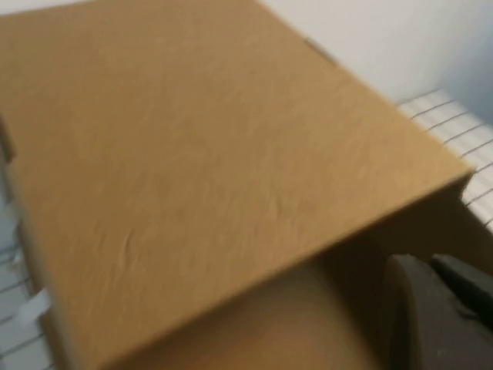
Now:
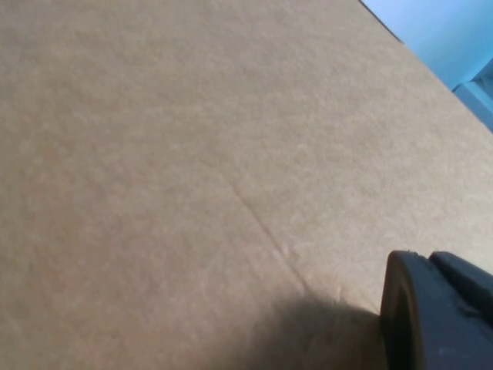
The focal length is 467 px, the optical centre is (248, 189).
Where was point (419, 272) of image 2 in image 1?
on the gripper
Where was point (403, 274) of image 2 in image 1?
on the gripper
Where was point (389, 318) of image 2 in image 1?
on the gripper
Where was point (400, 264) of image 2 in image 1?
on the gripper
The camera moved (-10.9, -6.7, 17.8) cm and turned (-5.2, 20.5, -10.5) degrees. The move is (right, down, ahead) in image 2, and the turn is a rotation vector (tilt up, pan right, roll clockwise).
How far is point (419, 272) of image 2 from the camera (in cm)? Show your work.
Same point in image 1: it moves with the camera, so can't triangulate
Depth ≈ 10.4 cm
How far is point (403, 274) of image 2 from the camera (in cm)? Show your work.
Same point in image 1: it moves with the camera, so can't triangulate
Depth ≈ 10.4 cm
